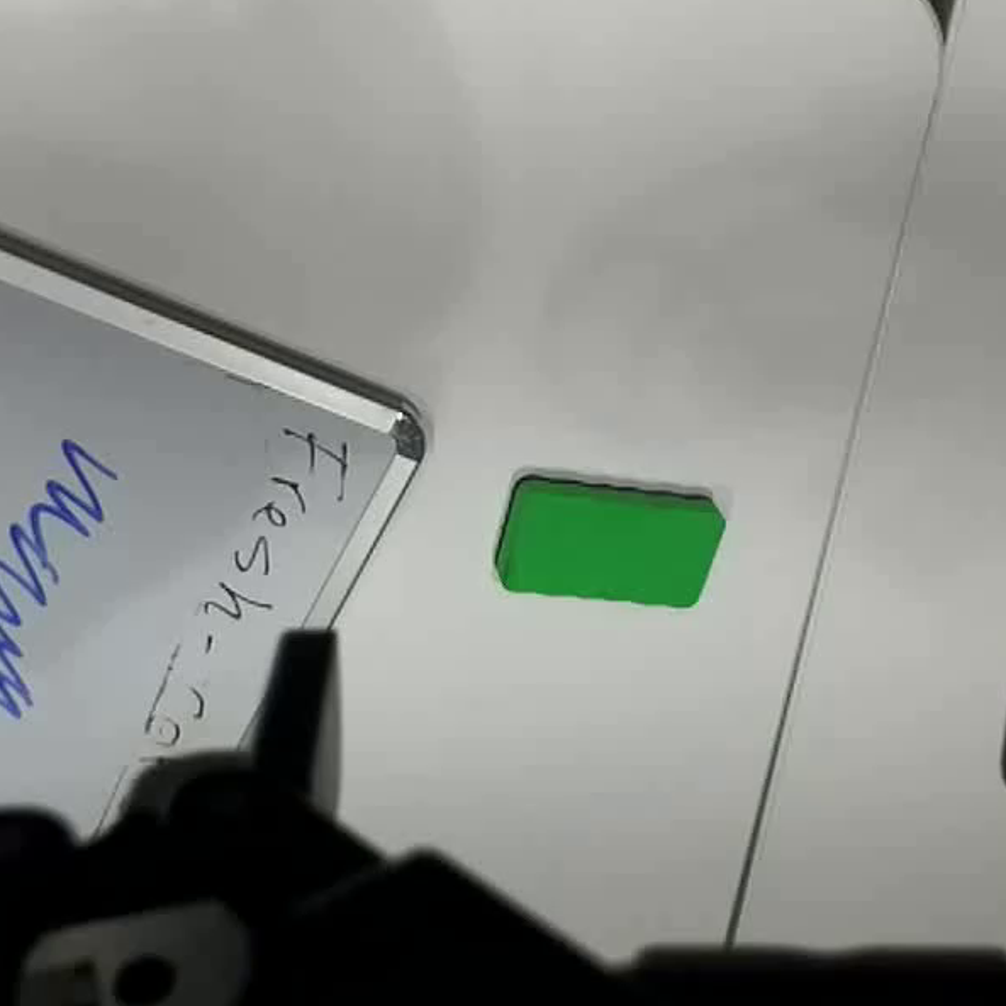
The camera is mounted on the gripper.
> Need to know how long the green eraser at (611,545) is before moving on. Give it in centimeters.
10.8 centimetres
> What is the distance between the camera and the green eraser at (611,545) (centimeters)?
60.2 centimetres
